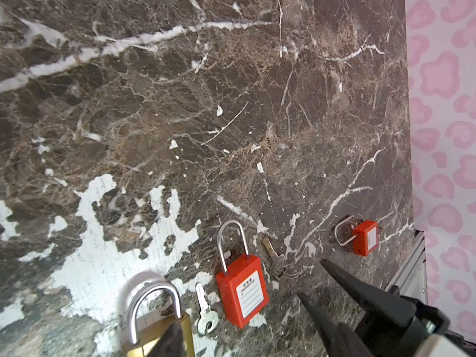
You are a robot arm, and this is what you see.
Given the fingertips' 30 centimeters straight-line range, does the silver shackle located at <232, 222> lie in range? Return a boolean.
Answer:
True
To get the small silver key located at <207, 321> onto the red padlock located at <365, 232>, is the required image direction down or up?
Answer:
up
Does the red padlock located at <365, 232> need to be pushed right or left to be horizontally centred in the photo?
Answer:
left
